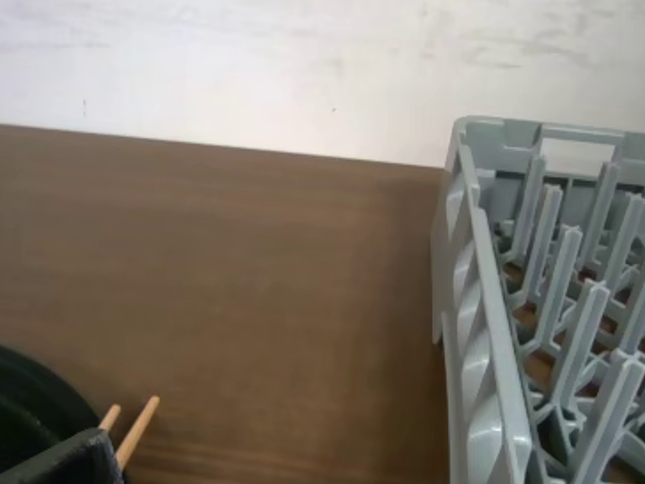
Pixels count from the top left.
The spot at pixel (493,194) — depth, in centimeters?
46.0

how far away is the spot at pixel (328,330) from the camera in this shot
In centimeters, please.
37.9

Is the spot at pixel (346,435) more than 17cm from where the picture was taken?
Yes.

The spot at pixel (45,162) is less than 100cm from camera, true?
Yes.

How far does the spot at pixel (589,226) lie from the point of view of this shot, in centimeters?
44.0

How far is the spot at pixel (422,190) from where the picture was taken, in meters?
0.563

